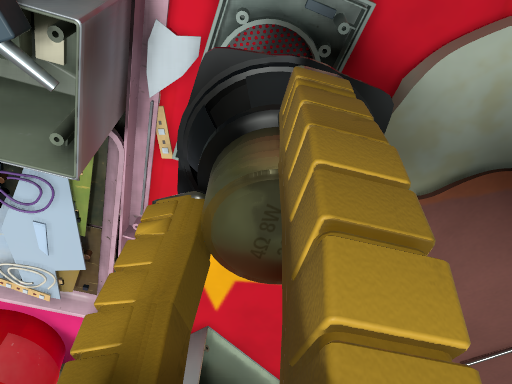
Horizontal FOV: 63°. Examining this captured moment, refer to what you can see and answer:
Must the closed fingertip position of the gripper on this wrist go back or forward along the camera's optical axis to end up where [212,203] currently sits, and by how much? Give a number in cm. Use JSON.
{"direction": "back", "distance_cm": 2.1}

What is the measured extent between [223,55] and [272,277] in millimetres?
76

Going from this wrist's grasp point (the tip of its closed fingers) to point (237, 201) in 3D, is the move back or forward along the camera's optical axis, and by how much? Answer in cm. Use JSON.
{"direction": "back", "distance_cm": 2.2}

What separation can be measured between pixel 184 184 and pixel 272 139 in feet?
0.20

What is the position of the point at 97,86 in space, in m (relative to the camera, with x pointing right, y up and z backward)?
(-0.090, 0.060, -0.236)

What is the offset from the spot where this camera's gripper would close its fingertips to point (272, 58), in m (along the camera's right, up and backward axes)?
(-0.002, 0.047, 0.000)

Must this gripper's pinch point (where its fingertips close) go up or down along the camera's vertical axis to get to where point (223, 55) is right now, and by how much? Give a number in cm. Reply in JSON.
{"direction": "up", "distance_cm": 4.8}

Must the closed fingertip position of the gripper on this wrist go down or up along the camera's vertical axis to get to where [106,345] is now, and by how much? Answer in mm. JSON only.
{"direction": "down", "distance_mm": 34}

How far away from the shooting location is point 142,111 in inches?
12.66

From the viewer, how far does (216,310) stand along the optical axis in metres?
0.46

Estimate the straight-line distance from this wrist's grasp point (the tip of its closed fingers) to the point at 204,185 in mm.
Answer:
27

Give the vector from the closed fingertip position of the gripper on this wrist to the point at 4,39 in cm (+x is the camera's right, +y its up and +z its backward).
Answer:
(-11.6, 6.8, -3.9)

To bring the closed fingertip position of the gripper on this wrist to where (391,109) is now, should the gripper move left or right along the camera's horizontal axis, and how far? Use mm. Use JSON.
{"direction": "right", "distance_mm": 42}

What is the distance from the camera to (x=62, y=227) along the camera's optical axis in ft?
1.23

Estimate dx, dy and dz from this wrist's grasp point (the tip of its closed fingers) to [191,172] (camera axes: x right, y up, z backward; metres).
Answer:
(-0.033, 0.010, -0.025)

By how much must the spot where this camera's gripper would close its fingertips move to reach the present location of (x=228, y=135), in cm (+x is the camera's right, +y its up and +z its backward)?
(-1.6, 2.0, 0.5)

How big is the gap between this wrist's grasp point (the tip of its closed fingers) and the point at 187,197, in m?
0.03

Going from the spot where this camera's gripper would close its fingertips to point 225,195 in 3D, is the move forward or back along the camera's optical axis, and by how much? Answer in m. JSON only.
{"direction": "back", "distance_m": 0.023}

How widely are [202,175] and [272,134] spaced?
0.03m

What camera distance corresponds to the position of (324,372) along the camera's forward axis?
41 millimetres
